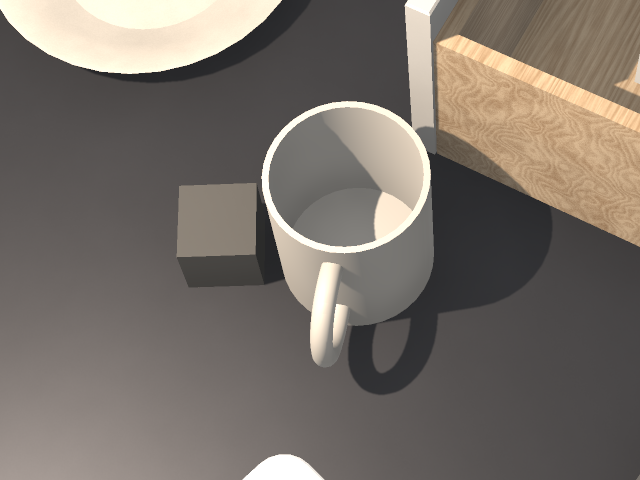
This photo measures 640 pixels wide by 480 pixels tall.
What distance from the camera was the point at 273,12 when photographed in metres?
0.857

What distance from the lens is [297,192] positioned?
782 mm

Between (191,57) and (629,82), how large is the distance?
21.8 cm

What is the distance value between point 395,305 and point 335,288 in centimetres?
6.8

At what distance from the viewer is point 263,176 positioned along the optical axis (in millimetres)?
721

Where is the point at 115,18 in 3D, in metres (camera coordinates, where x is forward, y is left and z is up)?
(0.858, 0.107, 0.116)

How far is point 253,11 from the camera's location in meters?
0.836

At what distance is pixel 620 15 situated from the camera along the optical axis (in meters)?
0.821

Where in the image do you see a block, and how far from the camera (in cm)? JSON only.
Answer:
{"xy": [221, 235], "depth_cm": 76.6}

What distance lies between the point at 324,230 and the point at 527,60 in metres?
0.133

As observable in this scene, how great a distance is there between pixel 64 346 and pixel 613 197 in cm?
27.0

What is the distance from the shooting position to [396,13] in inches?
33.49

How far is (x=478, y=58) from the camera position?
0.700 m

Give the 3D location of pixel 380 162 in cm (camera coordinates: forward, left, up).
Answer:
(77.6, -2.9, 3.7)

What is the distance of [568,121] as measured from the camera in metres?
0.704

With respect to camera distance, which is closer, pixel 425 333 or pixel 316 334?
pixel 316 334

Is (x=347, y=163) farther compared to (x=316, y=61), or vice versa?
(x=316, y=61)

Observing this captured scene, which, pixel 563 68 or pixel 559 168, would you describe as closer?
pixel 559 168
